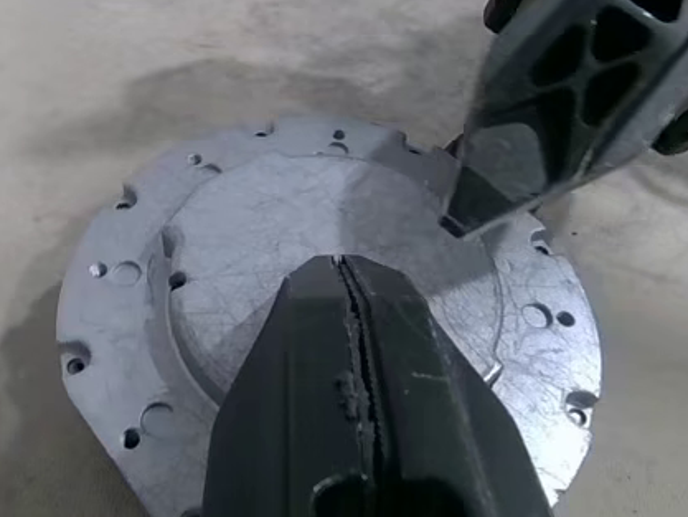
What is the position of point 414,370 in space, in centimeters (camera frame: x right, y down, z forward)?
(0.7, 1.1, 6.7)

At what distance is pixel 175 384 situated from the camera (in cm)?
9.9

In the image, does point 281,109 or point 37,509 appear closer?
point 37,509

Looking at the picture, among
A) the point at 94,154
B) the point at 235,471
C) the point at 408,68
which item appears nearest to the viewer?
the point at 235,471

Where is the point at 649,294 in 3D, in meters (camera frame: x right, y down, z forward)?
(0.086, 0.010, 0.192)

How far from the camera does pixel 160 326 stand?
10.4 cm

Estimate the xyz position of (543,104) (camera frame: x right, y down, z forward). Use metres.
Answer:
(0.030, -0.023, 0.100)

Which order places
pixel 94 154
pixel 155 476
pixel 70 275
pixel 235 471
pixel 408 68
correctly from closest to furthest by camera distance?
pixel 235 471, pixel 155 476, pixel 70 275, pixel 94 154, pixel 408 68

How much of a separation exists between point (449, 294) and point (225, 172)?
0.047m

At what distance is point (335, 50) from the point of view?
23.7 cm

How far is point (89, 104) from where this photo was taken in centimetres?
19.2

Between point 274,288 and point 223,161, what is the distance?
1.36 inches

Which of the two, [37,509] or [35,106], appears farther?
[35,106]

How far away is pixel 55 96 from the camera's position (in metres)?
0.192

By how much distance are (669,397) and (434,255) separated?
3.52 inches

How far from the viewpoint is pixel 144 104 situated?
0.644 ft

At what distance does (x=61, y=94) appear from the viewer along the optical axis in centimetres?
19.3

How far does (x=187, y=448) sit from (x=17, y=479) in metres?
0.052

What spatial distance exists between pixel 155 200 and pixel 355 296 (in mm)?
58

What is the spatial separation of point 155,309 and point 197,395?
1.7cm

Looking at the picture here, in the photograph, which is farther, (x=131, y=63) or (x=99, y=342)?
(x=131, y=63)

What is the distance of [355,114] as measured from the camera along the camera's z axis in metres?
0.216

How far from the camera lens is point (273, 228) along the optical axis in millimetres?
115
